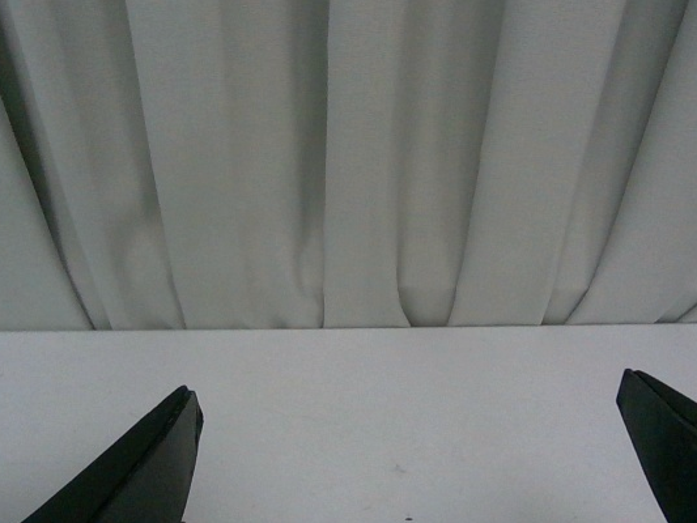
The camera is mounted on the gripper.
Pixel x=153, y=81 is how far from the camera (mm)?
About 382mm

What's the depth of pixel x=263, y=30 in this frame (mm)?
About 375mm

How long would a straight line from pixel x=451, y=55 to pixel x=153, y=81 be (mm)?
About 223mm

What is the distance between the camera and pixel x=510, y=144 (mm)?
About 410mm

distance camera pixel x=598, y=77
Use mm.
About 381mm

